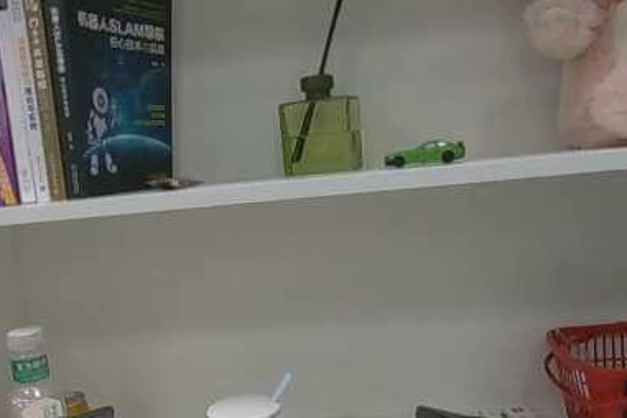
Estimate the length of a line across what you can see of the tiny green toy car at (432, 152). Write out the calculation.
Physical size ≈ 3.1 cm
Opposite edges: (385, 156), (464, 151)
Size in pixels = √((464 - 385)² + (156 - 151)²) = 79 px
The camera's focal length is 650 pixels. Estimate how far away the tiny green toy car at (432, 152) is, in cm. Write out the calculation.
Depth = focal length · physical size / size in pixels = 650 · 3.1 / 79 = 25.5 cm
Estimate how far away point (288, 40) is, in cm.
32.4
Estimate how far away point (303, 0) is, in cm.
31.9
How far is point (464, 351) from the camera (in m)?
0.343
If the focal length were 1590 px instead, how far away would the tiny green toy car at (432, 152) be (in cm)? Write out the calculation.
Depth = focal length · physical size / size in pixels = 1590 · 3.1 / 79 = 62.4 cm
